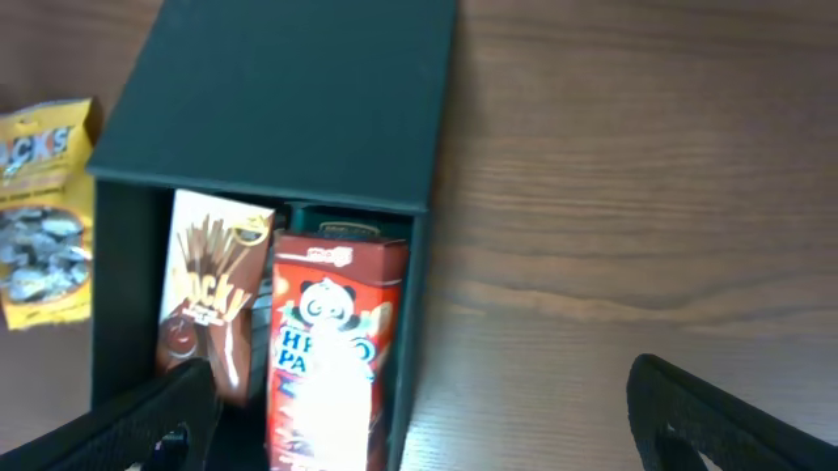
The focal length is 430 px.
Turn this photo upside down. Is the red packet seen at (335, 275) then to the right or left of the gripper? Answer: right
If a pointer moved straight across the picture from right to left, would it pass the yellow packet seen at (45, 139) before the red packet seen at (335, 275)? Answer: no
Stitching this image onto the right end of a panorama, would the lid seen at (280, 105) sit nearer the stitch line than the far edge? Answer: yes
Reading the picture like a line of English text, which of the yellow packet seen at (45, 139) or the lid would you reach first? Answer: the yellow packet
